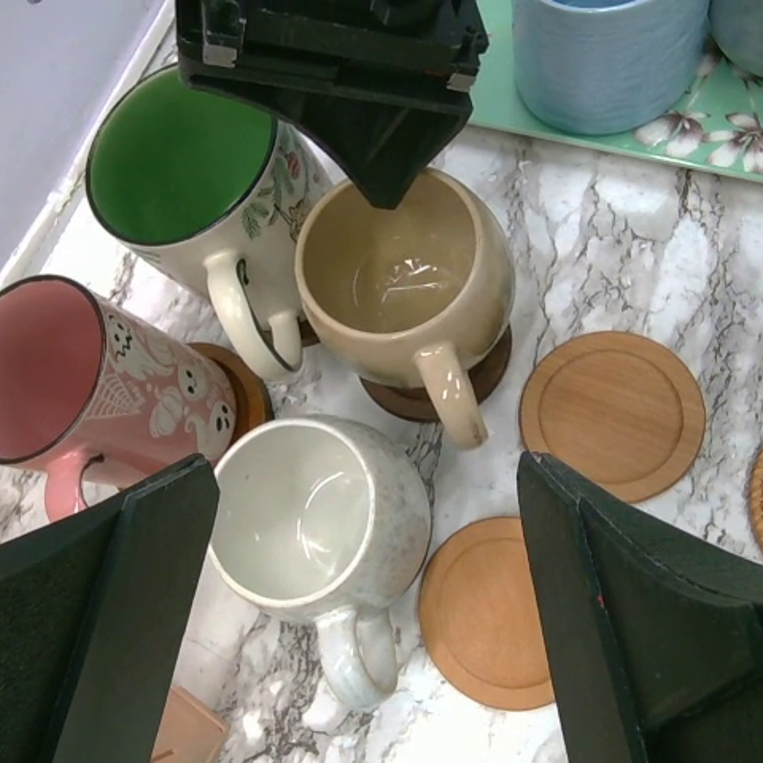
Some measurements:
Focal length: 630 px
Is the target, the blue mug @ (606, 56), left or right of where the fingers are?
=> right
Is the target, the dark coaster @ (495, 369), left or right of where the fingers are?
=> right
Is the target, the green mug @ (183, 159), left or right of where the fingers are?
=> left
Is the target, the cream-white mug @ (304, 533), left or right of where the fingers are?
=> left
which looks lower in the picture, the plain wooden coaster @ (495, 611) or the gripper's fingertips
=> the plain wooden coaster @ (495, 611)
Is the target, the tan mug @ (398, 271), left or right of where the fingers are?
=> right
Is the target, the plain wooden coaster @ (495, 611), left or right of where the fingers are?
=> right
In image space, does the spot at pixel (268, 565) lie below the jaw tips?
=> yes
